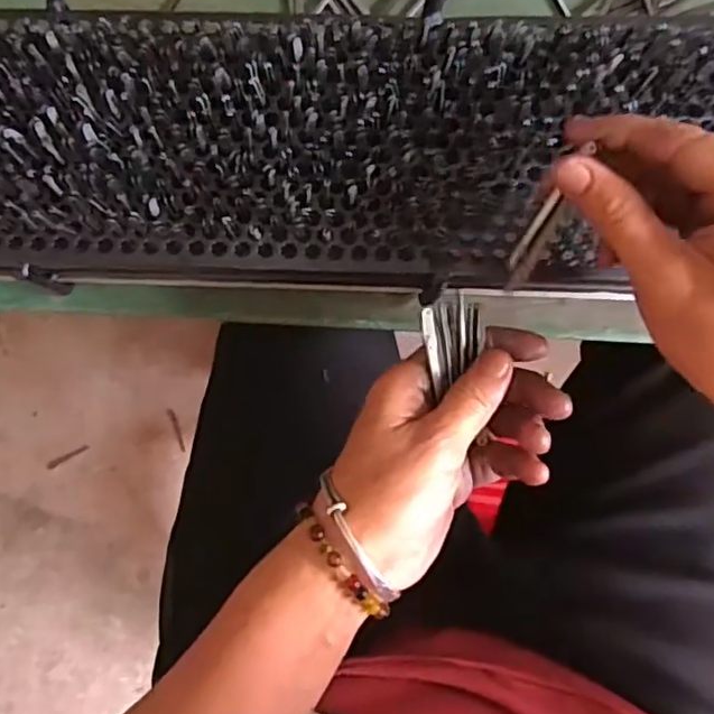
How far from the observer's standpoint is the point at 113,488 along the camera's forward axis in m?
0.995

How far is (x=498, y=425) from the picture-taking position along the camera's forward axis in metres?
0.325

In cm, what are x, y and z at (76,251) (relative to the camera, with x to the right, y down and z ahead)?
(-14.5, -5.5, 32.5)

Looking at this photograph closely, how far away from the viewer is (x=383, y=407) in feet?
0.957

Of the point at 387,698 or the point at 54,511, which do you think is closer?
the point at 387,698

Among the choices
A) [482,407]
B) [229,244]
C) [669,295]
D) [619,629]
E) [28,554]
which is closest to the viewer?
[669,295]

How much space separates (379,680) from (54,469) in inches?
31.56

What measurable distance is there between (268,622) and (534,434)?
0.136 metres

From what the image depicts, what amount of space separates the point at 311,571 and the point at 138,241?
0.590 ft

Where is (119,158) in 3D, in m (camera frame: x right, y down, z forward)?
(-0.119, -0.100, 0.312)

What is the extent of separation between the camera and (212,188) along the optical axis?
324 mm

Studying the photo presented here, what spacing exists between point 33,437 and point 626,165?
3.090ft

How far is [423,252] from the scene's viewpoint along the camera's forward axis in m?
0.329

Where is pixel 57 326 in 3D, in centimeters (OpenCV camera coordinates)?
(-47.5, -5.1, 101.2)

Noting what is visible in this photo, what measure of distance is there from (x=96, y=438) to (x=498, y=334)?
0.835 metres

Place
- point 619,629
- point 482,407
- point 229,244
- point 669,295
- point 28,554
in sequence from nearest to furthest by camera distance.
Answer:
point 669,295
point 482,407
point 229,244
point 619,629
point 28,554

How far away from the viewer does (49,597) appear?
99.6 cm

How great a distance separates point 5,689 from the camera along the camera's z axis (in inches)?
39.02

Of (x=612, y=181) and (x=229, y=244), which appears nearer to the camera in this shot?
(x=612, y=181)

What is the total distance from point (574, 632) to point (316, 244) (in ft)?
0.947

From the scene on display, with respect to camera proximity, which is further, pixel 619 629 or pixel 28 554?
pixel 28 554

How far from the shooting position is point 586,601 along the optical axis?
0.432 m

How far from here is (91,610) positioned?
3.254 feet
